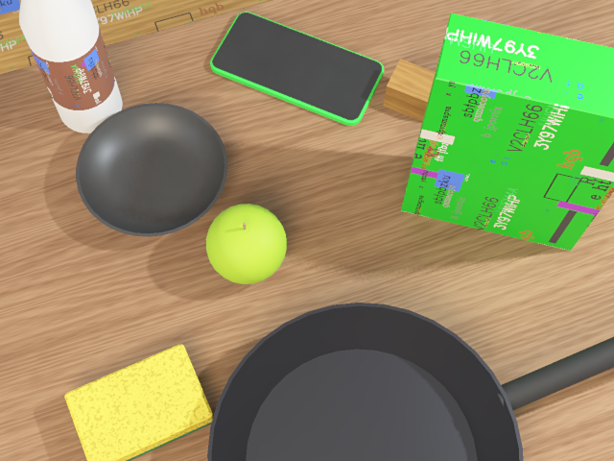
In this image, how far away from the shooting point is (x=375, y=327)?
0.743m

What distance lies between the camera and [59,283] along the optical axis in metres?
0.782

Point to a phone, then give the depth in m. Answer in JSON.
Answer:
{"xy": [297, 68], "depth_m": 0.868}

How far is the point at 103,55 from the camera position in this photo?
2.533ft

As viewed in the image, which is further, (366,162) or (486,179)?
(366,162)

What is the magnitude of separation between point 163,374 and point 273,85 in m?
0.299

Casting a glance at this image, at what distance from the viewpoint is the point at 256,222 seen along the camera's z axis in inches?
29.20

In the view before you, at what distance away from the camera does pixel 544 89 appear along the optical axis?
619 mm

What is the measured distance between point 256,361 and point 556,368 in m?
0.237

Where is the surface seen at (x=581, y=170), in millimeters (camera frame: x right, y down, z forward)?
(208, -45, 680)

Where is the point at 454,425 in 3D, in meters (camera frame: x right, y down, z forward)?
(0.120, 0.159, 0.733)

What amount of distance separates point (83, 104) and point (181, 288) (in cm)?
18.6

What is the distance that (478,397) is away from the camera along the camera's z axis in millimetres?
723

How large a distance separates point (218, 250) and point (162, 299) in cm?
7.7

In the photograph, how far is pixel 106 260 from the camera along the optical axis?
79.2 cm

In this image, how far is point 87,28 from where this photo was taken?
2.380ft

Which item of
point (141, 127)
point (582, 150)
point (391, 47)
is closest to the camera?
point (582, 150)

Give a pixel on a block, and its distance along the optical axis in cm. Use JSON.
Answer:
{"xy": [409, 89], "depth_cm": 83.0}

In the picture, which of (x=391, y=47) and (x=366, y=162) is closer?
(x=366, y=162)
